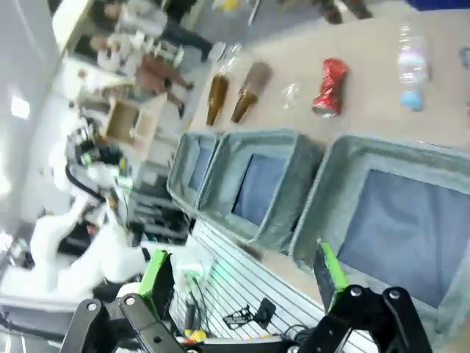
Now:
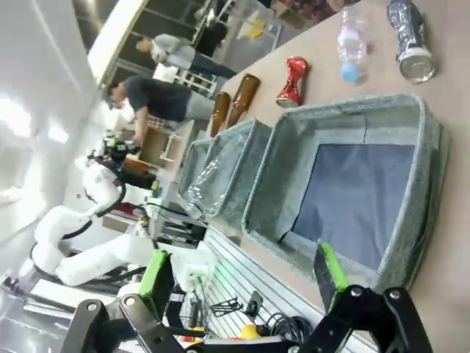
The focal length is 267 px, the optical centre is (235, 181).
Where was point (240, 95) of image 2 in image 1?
[249, 86]
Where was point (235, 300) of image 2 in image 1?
[247, 309]
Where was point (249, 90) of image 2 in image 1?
[259, 81]
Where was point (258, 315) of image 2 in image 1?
[271, 323]
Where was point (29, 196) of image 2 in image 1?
out of view
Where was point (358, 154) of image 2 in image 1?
[416, 189]
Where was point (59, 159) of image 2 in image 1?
[22, 135]
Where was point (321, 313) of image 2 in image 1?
hidden
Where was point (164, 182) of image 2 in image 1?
[133, 161]
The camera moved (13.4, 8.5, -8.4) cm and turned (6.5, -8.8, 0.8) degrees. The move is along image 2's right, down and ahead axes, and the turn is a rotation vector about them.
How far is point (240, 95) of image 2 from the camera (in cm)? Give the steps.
In image 1: (249, 86)
Lens distortion: small
Without the rotation = (249, 86) rotated by (-6.5, 8.8, -0.8) degrees = (289, 117)
Parallax in x = 289 - 240 = 49 px
Pixels from centre = 289 - 235 = 54 px
Depth = (focal length * move right - pixels from centre * move ahead) / parallax = (267 * 13.4 - 54 * (-8.4)) / 49 = (3577.8 - (-453.6)) / 49 = 4031.4 / 49 = 82.3 cm
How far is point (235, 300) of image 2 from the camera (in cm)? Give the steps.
In image 1: (247, 309)
Lens distortion: too large to triangulate
Estimated depth: about 70.0 cm
